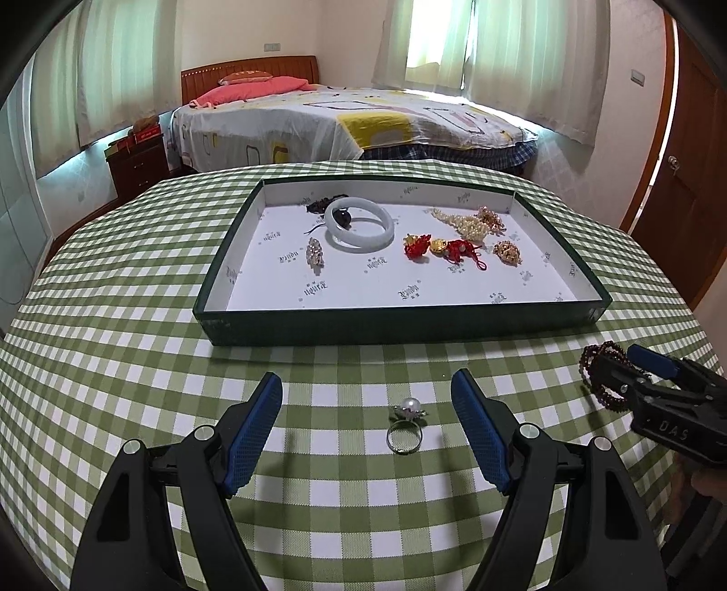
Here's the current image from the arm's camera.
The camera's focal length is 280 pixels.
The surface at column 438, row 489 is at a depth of 4.6 inches.
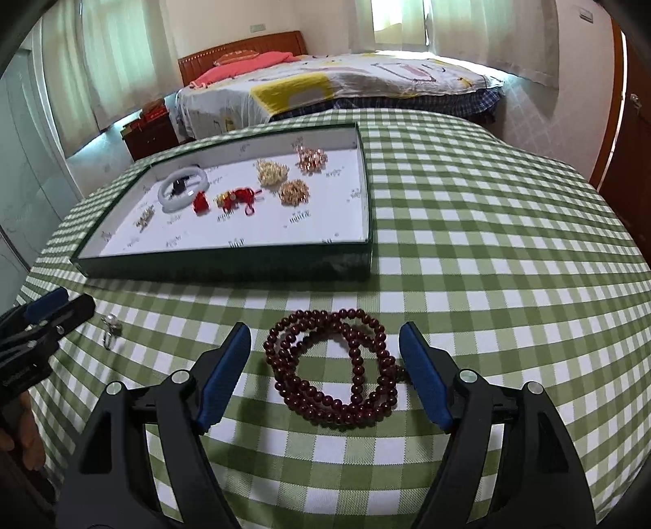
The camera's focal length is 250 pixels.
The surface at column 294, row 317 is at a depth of 5.5 inches.
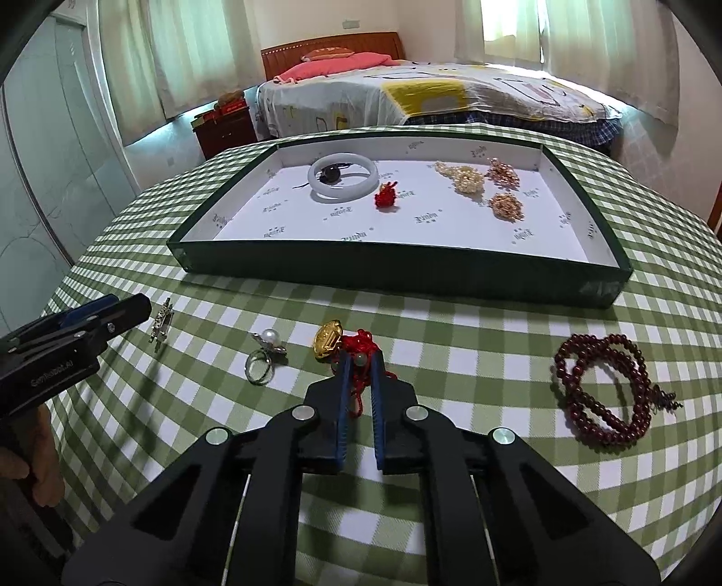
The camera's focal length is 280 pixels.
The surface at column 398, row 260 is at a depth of 5.6 inches.
